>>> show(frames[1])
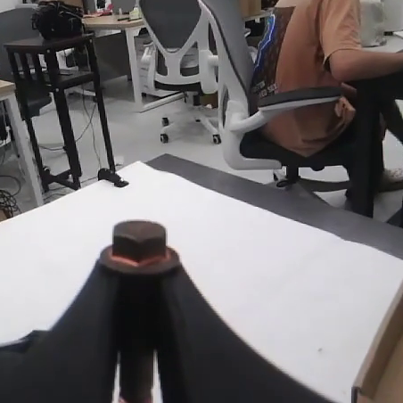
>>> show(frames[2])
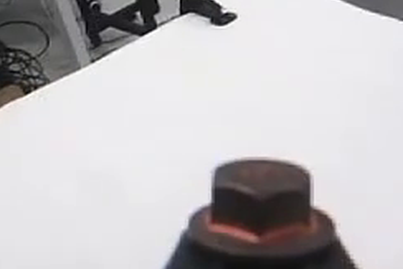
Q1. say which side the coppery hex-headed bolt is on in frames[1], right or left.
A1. left

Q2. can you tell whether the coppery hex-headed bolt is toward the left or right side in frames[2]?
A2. right

